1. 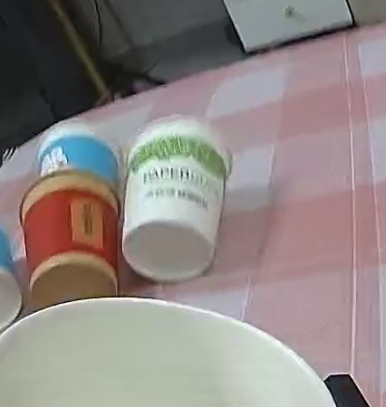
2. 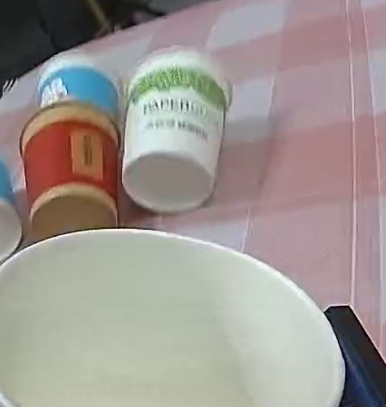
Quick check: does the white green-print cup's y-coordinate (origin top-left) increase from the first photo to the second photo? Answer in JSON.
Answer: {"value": "no"}
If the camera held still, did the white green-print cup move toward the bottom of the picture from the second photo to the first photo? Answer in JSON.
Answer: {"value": "yes"}
